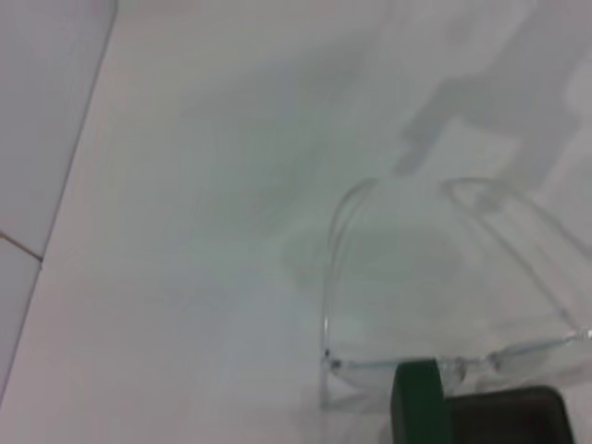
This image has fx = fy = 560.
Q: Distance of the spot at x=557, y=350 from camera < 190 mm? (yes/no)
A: No.
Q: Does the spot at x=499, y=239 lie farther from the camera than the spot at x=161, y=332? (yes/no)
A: No.
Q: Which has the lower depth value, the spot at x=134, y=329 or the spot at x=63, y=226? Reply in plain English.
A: In this photo, of the spot at x=134, y=329 and the spot at x=63, y=226, the one closer to the camera is the spot at x=134, y=329.
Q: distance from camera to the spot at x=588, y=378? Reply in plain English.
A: Relative to the camera, the spot at x=588, y=378 sits at a depth of 276 mm.
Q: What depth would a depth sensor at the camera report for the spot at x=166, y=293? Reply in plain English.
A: In this image, the depth of the spot at x=166, y=293 is roughly 400 mm.
